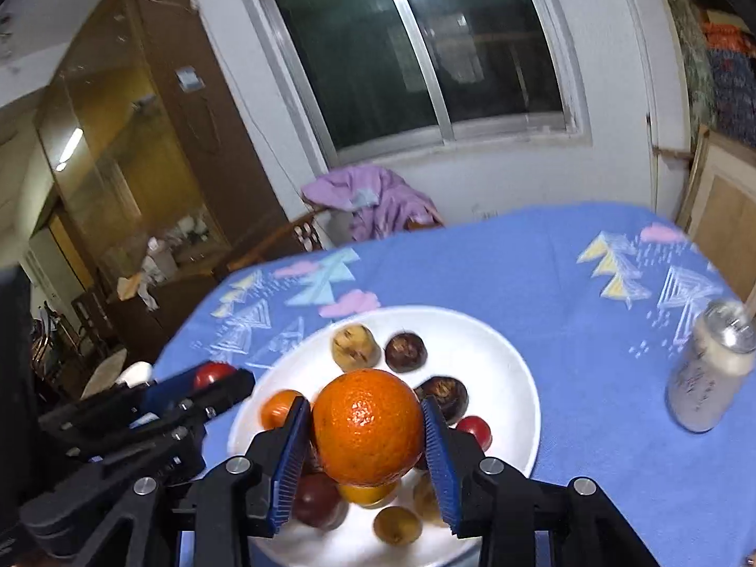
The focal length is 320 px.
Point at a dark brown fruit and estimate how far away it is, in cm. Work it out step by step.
Position in the image: (406, 354)
Endpoints: (385, 358), (424, 345)
Span in pixels = √((424 − 385)² + (358 − 345)²) = 41 px
Physical span ≈ 3.8 cm
Depth = focal length × physical span / span in pixels = 320 × 3.8 / 41 = 29.7 cm
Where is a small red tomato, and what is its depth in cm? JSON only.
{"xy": [482, 425], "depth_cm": 20.6}
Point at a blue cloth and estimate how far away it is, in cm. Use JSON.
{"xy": [598, 326], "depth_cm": 25.9}
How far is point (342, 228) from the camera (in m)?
1.39
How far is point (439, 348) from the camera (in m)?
0.30
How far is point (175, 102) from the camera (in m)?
0.80
